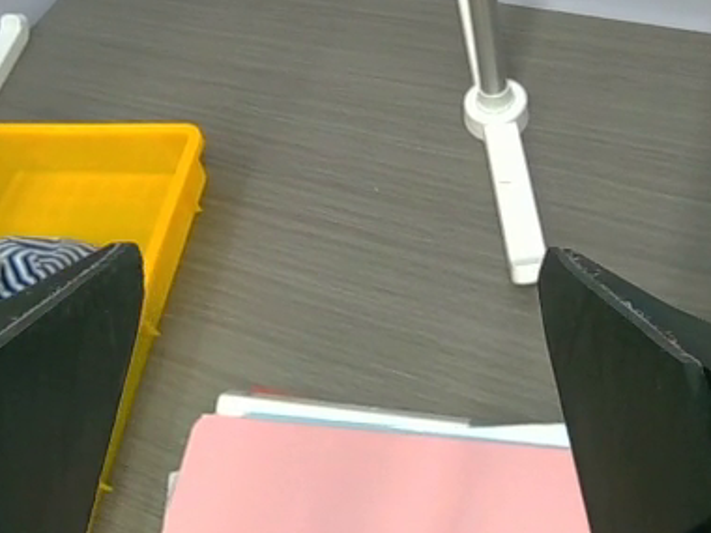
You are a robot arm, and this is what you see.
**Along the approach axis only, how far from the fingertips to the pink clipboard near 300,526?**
That'd be 5.2 cm.

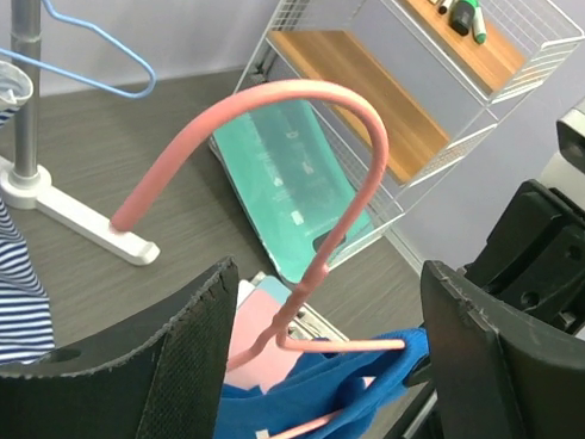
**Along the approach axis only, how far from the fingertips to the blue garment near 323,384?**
That'd be 1.1 cm.

